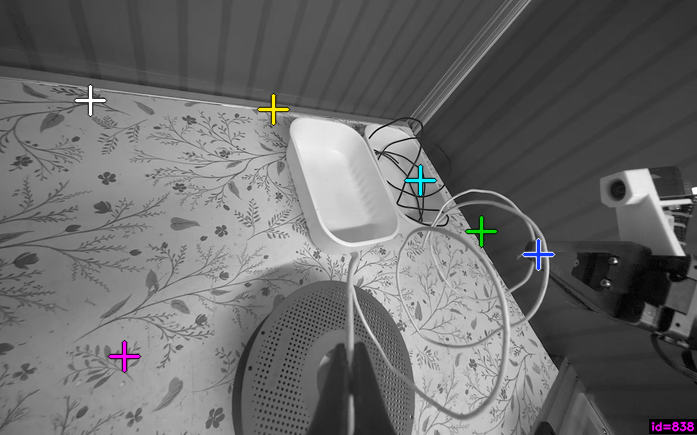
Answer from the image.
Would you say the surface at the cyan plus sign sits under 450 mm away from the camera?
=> No.
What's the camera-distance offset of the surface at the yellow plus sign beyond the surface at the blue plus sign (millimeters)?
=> Roughly 275 mm.
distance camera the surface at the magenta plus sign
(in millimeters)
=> Roughly 238 mm.
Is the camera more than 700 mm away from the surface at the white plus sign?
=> No.
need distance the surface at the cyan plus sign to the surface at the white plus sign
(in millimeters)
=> Roughly 590 mm.
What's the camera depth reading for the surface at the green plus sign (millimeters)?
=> Roughly 715 mm.
